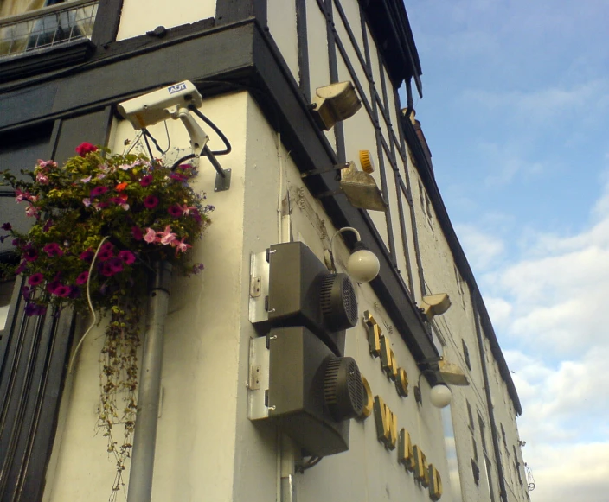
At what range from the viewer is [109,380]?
140 inches

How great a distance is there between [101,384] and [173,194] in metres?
1.04

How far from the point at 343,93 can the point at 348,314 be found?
2.13m

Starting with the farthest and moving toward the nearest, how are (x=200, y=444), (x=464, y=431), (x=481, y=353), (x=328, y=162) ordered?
(x=481, y=353), (x=464, y=431), (x=328, y=162), (x=200, y=444)

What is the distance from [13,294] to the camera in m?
4.16

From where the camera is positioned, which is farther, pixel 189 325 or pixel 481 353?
pixel 481 353

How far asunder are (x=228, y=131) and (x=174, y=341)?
4.56 ft

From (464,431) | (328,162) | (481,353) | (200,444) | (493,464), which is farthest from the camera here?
(481,353)

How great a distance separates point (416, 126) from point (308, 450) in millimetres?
11812

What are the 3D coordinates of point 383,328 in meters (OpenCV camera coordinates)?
(0.79, 0.77, 7.05)

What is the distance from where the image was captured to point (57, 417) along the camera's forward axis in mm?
3598

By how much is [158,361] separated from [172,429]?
34cm

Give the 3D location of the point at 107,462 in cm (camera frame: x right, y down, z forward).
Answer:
(-95, 102, 341)

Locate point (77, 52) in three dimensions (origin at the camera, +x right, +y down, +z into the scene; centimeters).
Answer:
(-161, -141, 502)

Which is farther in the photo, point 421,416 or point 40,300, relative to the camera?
point 421,416

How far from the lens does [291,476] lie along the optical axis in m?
3.71

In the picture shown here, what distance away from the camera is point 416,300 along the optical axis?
29.8ft

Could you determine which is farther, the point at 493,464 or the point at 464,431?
the point at 493,464

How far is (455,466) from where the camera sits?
938 centimetres

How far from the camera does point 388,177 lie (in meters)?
9.23

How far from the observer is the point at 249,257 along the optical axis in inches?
156

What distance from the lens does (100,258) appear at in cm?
338

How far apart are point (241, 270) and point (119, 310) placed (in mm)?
710
